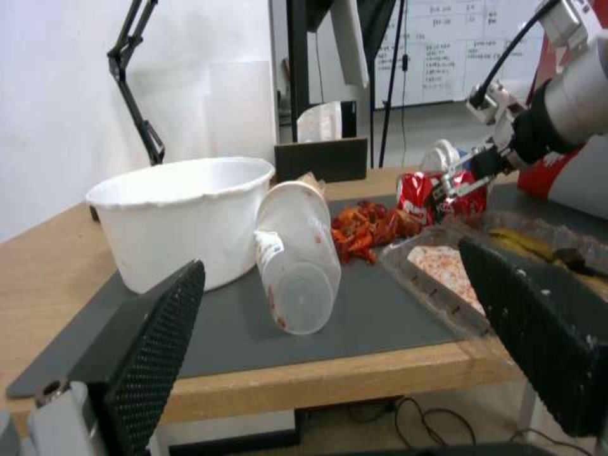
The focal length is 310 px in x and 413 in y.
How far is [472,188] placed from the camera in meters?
0.428

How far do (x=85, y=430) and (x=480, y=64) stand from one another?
10.107 ft

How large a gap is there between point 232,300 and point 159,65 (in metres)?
0.654

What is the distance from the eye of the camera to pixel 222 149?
0.807 m

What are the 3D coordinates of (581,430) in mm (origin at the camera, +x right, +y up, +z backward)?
(65, -35, -71)

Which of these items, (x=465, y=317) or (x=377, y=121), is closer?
(x=465, y=317)

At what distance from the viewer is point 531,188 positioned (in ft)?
1.873

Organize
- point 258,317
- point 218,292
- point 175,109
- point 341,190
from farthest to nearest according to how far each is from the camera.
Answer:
point 175,109
point 341,190
point 218,292
point 258,317

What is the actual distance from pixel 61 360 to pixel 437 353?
0.335 meters

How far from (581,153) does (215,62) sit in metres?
0.771

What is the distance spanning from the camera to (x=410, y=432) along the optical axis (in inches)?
44.07

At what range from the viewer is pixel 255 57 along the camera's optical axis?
0.802 meters

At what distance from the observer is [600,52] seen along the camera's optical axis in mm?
290

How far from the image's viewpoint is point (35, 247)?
54.7 cm

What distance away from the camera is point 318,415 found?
1.200m

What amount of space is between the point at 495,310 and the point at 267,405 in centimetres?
19.2

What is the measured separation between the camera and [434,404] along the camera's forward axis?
1.211 m

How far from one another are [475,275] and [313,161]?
666 mm

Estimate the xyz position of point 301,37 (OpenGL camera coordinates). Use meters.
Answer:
(0.002, 0.434, -0.919)

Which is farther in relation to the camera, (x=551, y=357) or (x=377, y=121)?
(x=377, y=121)

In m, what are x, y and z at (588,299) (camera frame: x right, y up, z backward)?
(0.073, -0.013, -0.077)

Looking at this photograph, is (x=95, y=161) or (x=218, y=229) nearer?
(x=218, y=229)

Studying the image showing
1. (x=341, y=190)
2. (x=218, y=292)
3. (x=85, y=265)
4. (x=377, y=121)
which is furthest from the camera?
(x=377, y=121)
